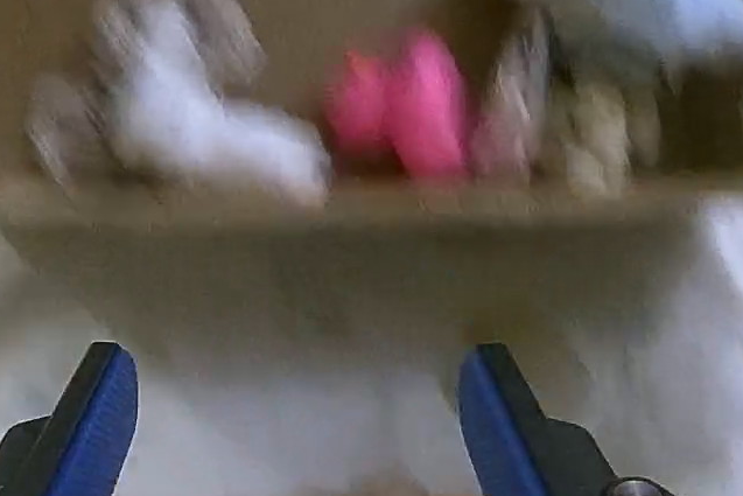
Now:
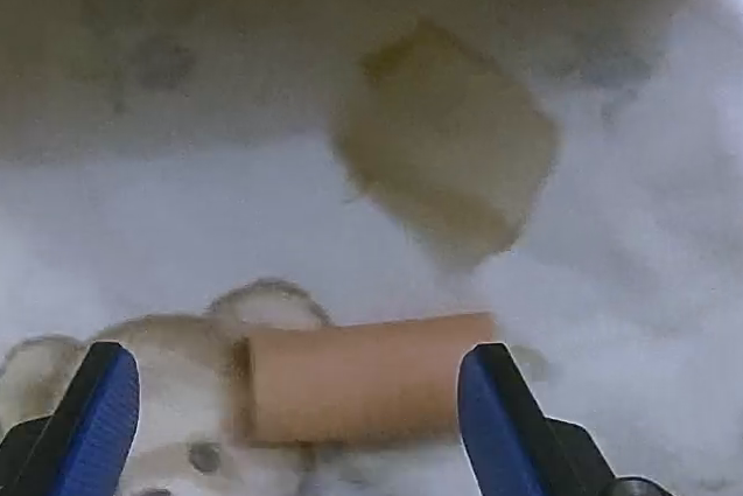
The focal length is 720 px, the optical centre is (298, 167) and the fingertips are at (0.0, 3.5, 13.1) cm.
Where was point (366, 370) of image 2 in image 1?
out of view
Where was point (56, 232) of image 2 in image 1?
[251, 432]
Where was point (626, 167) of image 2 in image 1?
[636, 400]
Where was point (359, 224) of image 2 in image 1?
[456, 438]
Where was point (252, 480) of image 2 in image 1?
out of view
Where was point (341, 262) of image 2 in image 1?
[443, 464]
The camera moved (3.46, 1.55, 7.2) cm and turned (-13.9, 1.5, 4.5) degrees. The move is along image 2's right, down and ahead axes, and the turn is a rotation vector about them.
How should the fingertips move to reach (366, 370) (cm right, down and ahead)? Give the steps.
In image 1: out of view, so can't triangulate
Depth ≈ 13.7 cm
Right of the camera = (x − centre x) × depth / focal length = (366 − 298) × 13.7 / 720 = 1.3 cm
Down from the camera = (y − centre y) × depth / focal length = (370 − 167) × 13.7 / 720 = 3.9 cm
Offset = (right, down, depth) − fingertips = (1.3, 3.9, 13.7) − (0.0, 3.5, 13.1) = (1.3, 0.4, 0.6) cm
Between the fingers? yes
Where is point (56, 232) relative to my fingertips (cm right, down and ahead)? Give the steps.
In image 1: (251, 432)
Lens distortion: small
Corrected for the turn = (251, 432) rotated by (13.9, -1.5, -4.5) degrees = (248, 250)
Shift in x = 248 − 56 = 192 px
Pixels from centre = 248 − 298 = -50 px
Depth = (focal length × move right − pixels from centre × move ahead) / shift = (720 × 3.46 − (-50) × 7.2) / 192 = (2491.2 − (-360)) / 192 = 2851.2 / 192 = 14.8 cm
Right of the camera ≈ -5.2 cm
Down from the camera ≈ 1.4 cm
Offset = (right, down, depth) − fingertips = (-5.2, 1.4, 14.8) − (0.0, 3.5, 13.1) = (-5.2, -2.1, 1.7) cm
Between the fingers? no
